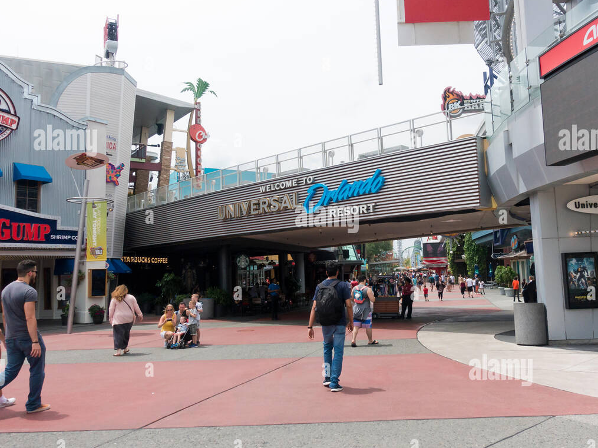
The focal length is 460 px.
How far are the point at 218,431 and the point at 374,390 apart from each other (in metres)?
2.57

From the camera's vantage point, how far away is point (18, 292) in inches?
230

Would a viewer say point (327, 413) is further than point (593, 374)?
No

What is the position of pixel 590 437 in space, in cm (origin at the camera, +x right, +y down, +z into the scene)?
(288, 212, 430)

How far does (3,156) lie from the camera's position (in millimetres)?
20307

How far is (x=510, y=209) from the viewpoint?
1444 cm

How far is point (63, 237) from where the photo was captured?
21432 mm

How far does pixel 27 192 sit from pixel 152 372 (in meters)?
15.7

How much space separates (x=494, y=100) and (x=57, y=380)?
1203 centimetres

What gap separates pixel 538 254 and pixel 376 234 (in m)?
13.5

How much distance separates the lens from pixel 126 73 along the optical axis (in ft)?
91.5

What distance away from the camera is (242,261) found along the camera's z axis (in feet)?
91.8

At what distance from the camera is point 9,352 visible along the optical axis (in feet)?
19.4

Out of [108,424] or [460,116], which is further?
[460,116]

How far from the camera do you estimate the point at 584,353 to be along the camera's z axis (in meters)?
9.11

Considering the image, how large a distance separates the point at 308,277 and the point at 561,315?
26.9 meters

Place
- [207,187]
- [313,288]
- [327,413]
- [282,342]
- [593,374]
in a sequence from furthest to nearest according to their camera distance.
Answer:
1. [313,288]
2. [207,187]
3. [282,342]
4. [593,374]
5. [327,413]

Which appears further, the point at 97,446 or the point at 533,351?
the point at 533,351

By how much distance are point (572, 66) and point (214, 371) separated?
887cm

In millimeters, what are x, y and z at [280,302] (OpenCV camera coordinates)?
(-1106, 4698, 27432)

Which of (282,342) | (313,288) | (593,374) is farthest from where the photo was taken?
(313,288)

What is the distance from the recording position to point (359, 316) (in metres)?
11.5

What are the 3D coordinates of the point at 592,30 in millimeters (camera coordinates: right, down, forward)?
(5291, -3473, 8148)
